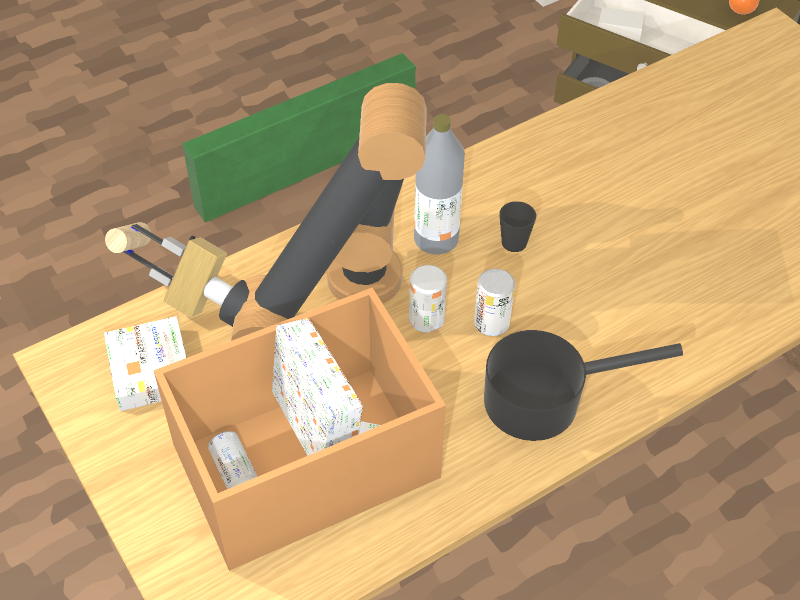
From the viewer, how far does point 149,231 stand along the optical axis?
218.1 cm

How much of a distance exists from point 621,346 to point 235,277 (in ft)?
2.42

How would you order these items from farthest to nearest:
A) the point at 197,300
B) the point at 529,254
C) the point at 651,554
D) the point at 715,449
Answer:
the point at 715,449 → the point at 651,554 → the point at 529,254 → the point at 197,300

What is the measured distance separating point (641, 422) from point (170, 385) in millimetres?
809

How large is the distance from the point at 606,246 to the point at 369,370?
1.804ft

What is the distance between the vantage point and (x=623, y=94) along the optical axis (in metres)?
2.57

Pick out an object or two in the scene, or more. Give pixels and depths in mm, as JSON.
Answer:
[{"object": "box", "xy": [140, 359], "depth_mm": 2057}]

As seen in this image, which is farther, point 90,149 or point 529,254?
point 90,149

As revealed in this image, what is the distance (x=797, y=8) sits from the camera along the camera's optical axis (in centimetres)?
314.6

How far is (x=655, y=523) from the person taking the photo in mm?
2849

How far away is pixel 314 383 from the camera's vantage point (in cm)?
178.7

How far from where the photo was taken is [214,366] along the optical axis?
6.142ft

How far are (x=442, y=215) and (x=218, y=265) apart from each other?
425 millimetres

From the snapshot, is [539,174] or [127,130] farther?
[127,130]

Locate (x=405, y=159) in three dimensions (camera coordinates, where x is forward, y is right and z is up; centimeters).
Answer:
(189.5, 0.9, 22.8)

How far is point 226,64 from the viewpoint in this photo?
3898 mm

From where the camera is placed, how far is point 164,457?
1.98 m

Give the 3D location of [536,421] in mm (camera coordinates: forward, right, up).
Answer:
(1958, 229, -204)
